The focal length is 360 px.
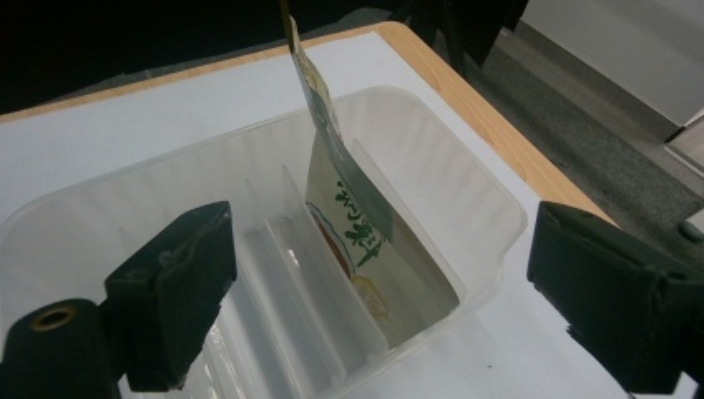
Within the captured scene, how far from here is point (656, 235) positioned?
1072 mm

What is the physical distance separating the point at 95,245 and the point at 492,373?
0.251 meters

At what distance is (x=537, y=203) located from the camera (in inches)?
12.16

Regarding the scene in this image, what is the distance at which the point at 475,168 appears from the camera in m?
0.209

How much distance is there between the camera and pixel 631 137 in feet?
4.250

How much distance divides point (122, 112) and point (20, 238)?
0.205m

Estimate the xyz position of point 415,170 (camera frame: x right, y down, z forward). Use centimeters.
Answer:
(4.5, -2.0, 25.3)

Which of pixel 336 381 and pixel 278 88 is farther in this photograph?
pixel 278 88

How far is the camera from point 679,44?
1.159 m

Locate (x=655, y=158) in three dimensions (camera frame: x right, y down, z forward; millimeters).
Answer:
(1057, -140, 1246)

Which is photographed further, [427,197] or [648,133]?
[648,133]

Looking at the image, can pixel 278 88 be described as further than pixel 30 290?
Yes

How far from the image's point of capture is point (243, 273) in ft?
0.815

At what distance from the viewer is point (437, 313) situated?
145 mm

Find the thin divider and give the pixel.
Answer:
(321, 250)

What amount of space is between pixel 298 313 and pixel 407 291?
0.342 ft

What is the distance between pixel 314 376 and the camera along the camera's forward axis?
22.0 centimetres

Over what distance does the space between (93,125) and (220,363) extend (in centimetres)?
25.1

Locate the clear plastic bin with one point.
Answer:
(251, 275)

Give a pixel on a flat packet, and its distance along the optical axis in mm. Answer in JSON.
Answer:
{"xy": [349, 218], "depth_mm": 195}
